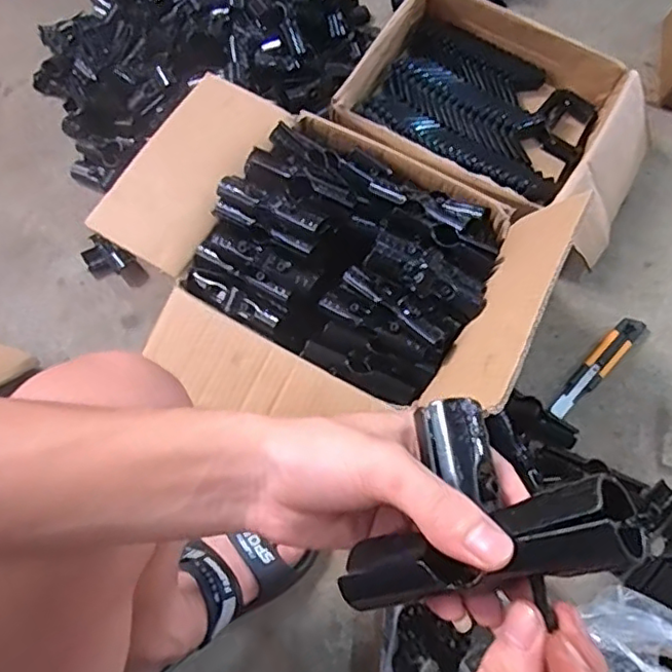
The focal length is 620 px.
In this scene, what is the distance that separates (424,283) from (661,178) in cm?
50.7

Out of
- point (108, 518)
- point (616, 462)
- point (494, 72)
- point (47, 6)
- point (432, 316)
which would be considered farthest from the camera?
point (47, 6)

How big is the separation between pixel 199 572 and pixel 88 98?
68.3 cm

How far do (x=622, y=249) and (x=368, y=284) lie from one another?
0.436 m

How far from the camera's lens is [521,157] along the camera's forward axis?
33.82 inches

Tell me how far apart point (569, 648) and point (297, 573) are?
54.7 cm

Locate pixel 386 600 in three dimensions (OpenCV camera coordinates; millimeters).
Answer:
(23, 120, 290)

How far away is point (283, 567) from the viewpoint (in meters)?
0.724

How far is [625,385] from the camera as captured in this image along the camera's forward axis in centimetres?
82.7

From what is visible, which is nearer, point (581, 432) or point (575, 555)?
point (575, 555)

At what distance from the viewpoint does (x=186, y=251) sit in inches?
28.84

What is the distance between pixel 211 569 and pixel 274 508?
1.390 ft

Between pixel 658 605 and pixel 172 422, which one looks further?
pixel 658 605

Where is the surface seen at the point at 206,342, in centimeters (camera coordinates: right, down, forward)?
(-14.7, 0.7, 71.2)

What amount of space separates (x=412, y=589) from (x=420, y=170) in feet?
2.008

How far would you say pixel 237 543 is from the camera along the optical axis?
716mm

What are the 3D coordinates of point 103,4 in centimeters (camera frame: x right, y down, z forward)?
(-35.8, -51.1, 94.1)

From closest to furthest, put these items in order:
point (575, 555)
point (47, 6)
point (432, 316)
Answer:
1. point (575, 555)
2. point (432, 316)
3. point (47, 6)

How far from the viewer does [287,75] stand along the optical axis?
35.26 inches

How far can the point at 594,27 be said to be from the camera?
1.029 meters

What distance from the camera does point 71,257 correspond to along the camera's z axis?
869 millimetres

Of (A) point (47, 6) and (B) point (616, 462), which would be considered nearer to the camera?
(B) point (616, 462)

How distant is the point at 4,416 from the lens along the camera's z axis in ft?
1.042
